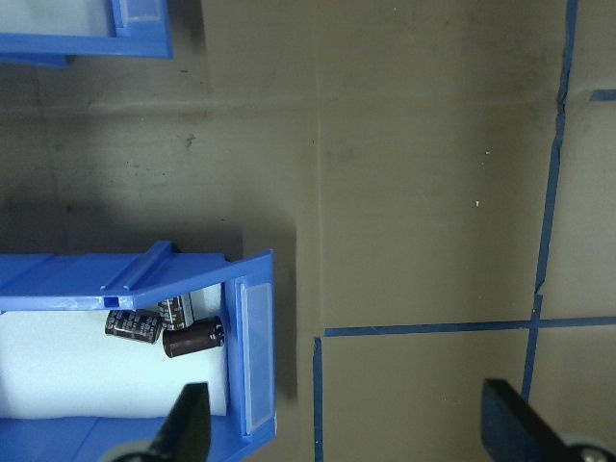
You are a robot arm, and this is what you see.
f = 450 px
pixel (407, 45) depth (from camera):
0.408 meters
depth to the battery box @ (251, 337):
0.396 meters
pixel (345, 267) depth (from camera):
0.463 meters
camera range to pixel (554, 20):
0.406 meters
